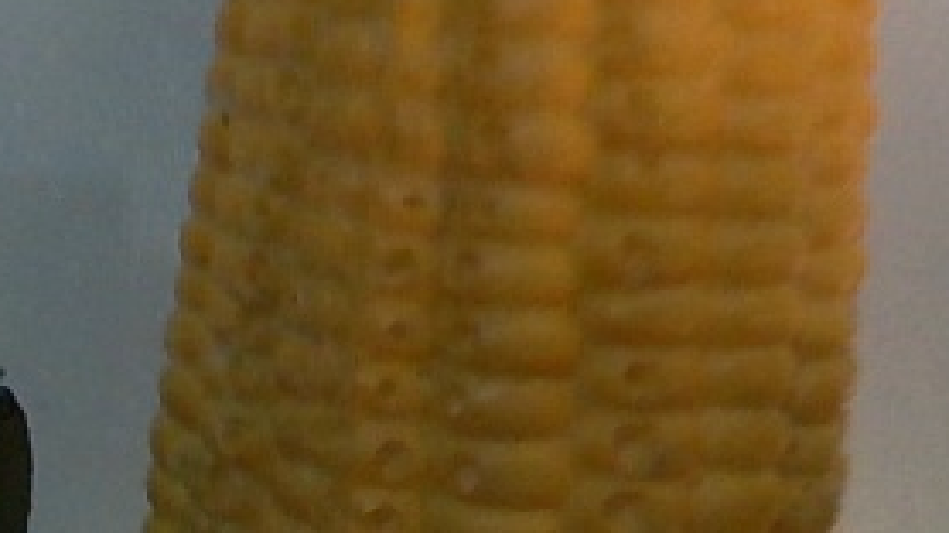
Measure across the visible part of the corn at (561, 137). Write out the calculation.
Real size ≈ 4.3 cm
Edge pixels: (205, 102), (867, 168)
Apparent size = sqrt((867 - 205)^2 + (168 - 102)^2) = 665 px
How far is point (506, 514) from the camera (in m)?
0.08
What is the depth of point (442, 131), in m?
0.08
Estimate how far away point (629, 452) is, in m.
0.08
